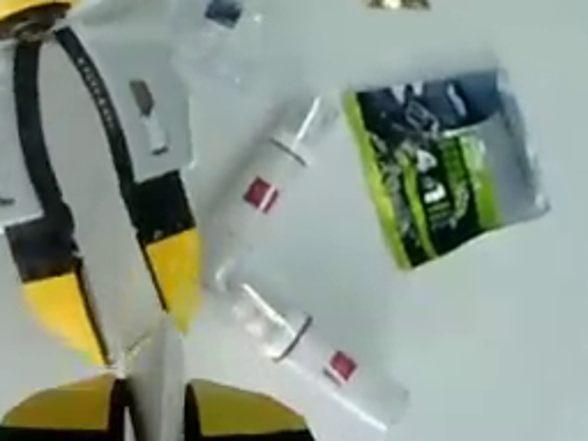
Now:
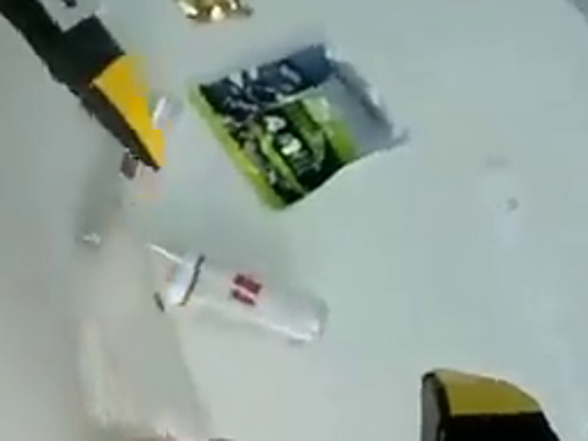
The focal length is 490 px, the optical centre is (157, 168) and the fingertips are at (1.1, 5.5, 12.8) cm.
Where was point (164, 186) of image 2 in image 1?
[291, 217]
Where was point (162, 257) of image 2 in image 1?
[266, 315]
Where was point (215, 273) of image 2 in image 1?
[314, 346]
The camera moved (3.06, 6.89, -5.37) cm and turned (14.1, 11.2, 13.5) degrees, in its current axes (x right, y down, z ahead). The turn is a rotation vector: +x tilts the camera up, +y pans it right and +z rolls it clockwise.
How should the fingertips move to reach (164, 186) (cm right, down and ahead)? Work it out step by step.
Match in image 1: (291, 217)
Lens distortion: small
Without the rotation = (291, 217) rotated by (-14.1, -11.2, -13.5) degrees = (219, 317)
Shift in y = 317 - 186 = 131 px
Pixels from centre = 317 - 168 = 149 px
Depth = (focal length * move down - pixels from centre * move ahead) / shift = (490 * 6.89 - 149 * (-5.37)) / 131 = (3376.1 - (-800.13)) / 131 = 4176.23 / 131 = 31.9 cm
Right of the camera = (x - centre x) * depth / focal length = (164 - 157) * 31.9 / 490 = 0.5 cm
Down from the camera = (y - centre y) * depth / focal length = (186 - 168) * 31.9 / 490 = 1.2 cm
Offset = (right, down, depth) - fingertips = (0.5, 1.2, 31.9) - (1.1, 5.5, 12.8) = (-0.6, -4.3, 19.1) cm
If I closed now, would that point be between the fingertips? no
